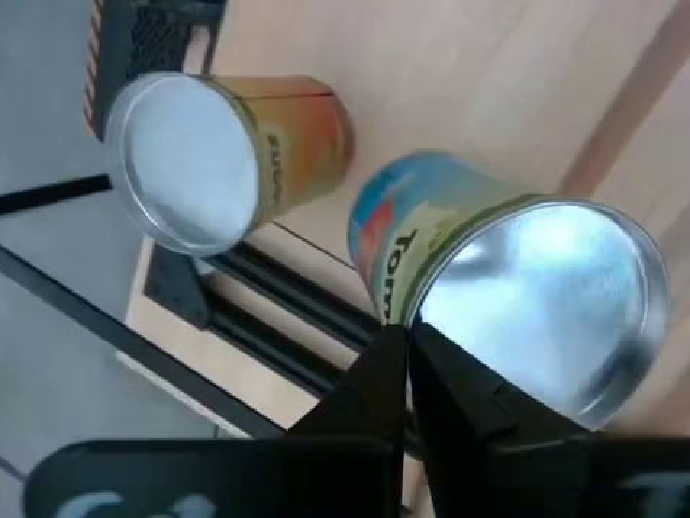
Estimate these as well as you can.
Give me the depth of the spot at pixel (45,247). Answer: 1.74 m.
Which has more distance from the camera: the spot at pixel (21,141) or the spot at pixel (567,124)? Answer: The spot at pixel (21,141).
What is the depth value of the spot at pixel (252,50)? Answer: 0.26 m.
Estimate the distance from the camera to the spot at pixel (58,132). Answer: 1.55 m.
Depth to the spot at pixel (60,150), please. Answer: 1.57 m.
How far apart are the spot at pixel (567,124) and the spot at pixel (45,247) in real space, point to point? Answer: 1.94 m.
